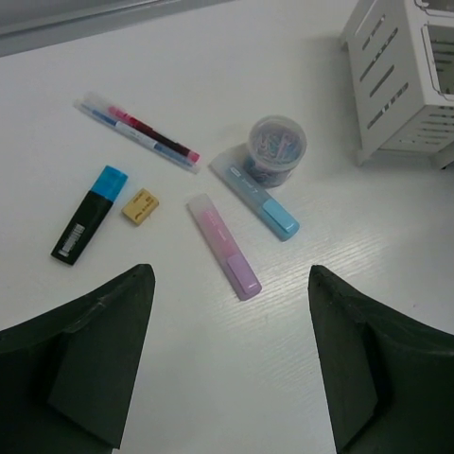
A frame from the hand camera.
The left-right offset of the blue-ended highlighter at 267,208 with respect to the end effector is 3.0 centimetres to the right.
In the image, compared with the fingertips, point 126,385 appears lower.
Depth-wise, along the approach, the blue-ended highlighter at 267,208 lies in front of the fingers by 18.2 centimetres.
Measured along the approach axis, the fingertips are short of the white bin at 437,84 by 21.9 centimetres.
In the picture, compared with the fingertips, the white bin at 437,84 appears higher.
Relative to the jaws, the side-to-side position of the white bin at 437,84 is 17.5 centimetres to the right.
